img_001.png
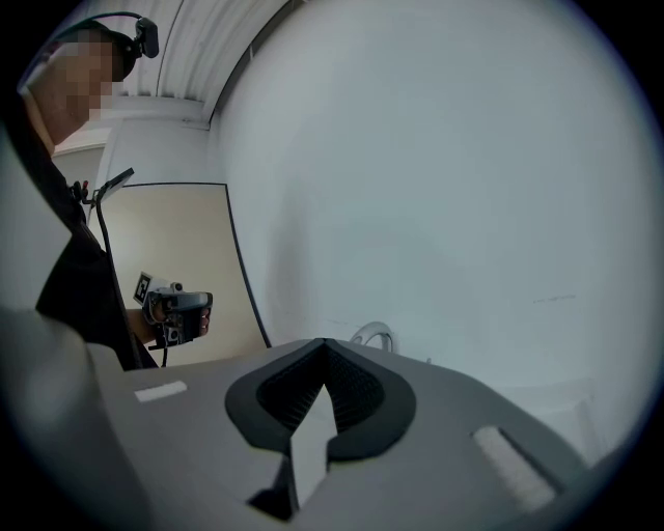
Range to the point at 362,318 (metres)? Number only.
0.384
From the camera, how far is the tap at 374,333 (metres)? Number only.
0.233
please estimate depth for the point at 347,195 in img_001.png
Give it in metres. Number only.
0.353
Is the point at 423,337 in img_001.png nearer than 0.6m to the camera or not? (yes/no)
yes
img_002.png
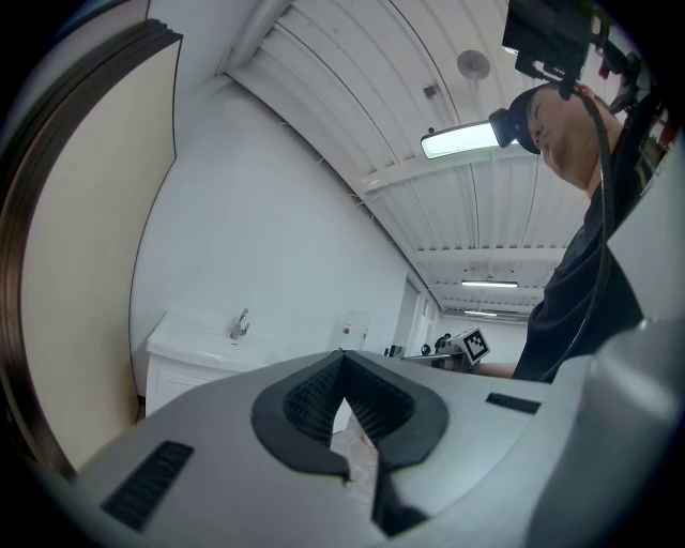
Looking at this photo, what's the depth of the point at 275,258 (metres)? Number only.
1.345
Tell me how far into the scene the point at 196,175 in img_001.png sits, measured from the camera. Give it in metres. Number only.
1.023
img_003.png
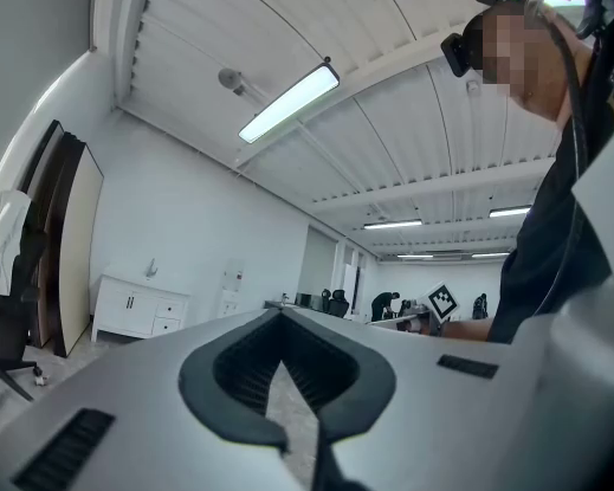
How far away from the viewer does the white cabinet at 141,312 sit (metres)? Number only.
1.372
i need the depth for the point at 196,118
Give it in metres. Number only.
1.725
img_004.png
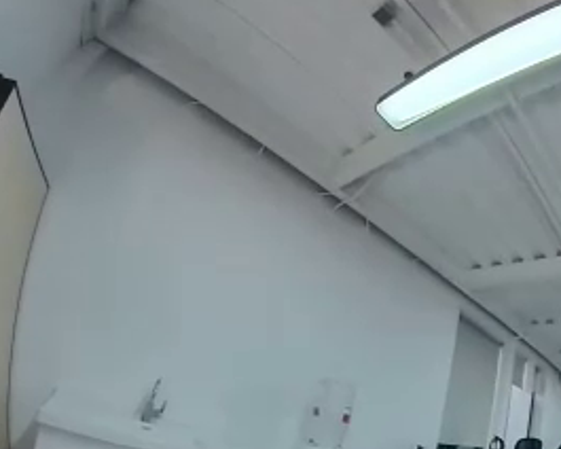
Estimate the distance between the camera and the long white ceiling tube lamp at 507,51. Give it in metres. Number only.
1.024
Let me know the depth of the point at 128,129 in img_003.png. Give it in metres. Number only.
1.350
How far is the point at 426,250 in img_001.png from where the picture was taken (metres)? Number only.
0.265
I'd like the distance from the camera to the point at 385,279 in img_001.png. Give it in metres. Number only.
0.329
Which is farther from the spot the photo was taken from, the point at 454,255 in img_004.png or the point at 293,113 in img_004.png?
point at 454,255 in img_004.png
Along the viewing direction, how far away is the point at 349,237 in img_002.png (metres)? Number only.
2.029
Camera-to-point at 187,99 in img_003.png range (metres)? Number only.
1.408
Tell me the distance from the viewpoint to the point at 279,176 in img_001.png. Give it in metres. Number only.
0.505
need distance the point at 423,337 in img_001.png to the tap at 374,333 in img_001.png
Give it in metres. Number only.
0.147
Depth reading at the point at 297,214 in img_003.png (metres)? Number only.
3.874
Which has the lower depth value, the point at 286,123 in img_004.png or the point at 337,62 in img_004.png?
point at 337,62 in img_004.png
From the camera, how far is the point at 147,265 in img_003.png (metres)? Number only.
1.751
